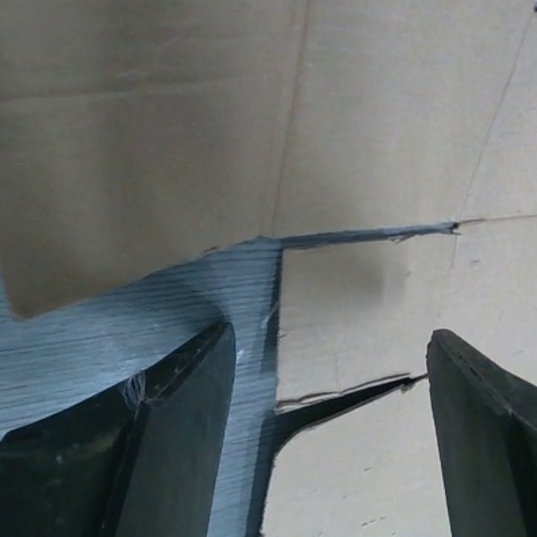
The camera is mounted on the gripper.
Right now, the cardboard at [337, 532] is 154 mm from the gripper tips.
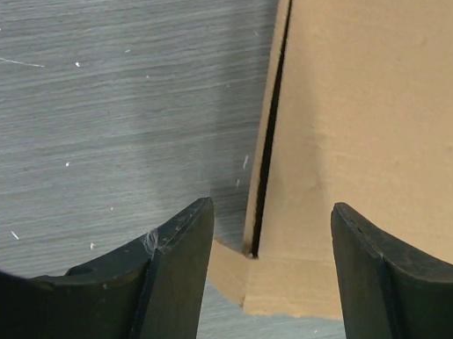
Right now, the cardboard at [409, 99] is 108 mm from the gripper tips.
